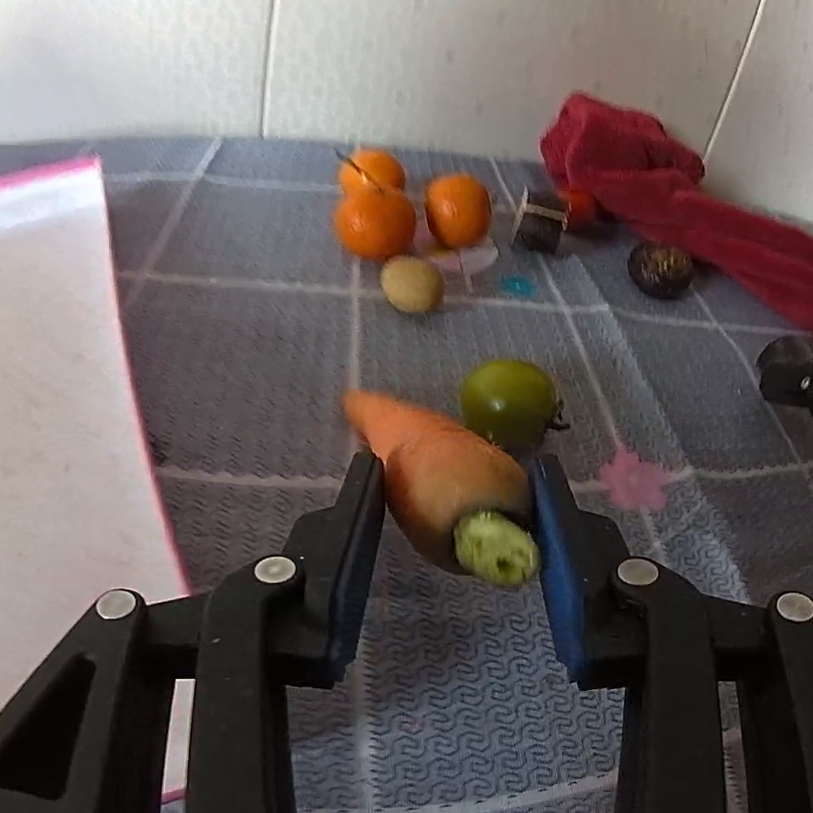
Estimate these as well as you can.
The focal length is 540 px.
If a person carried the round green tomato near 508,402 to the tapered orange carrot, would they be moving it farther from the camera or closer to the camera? closer
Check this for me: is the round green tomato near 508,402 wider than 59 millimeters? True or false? false
